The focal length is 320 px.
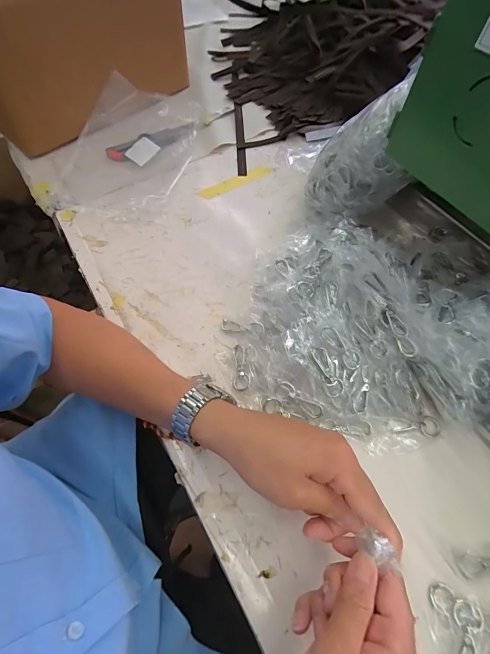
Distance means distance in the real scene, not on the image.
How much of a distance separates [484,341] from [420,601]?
249 mm

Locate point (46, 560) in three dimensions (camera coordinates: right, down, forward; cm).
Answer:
(-14.0, 16.4, 22.8)

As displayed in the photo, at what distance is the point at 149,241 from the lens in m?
0.486

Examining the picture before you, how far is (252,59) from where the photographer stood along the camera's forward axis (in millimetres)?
710

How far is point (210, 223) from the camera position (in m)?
0.507

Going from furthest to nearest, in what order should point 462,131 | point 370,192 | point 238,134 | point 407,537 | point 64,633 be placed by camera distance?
point 238,134
point 370,192
point 407,537
point 462,131
point 64,633

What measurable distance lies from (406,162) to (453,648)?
0.432 m

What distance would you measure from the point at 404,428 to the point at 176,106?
2.193ft

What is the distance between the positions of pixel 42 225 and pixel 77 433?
3.475 feet

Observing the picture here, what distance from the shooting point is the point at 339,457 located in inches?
10.09

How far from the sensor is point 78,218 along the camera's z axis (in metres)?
0.500

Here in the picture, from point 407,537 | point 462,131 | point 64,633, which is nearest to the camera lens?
point 64,633

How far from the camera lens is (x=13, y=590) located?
0.663 ft

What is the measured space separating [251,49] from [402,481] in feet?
2.983

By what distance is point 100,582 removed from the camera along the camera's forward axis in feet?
0.848

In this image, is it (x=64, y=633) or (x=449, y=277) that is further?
(x=449, y=277)

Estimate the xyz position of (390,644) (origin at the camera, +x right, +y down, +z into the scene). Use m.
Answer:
(0.092, 0.201, 0.205)

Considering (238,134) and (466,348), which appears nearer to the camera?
(466,348)

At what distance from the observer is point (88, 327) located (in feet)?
1.152

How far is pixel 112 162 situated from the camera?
0.555 m

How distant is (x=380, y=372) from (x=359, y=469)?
5.45 inches

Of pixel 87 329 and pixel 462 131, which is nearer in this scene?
pixel 462 131

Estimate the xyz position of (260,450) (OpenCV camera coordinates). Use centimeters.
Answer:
(1.2, 9.6, 25.4)
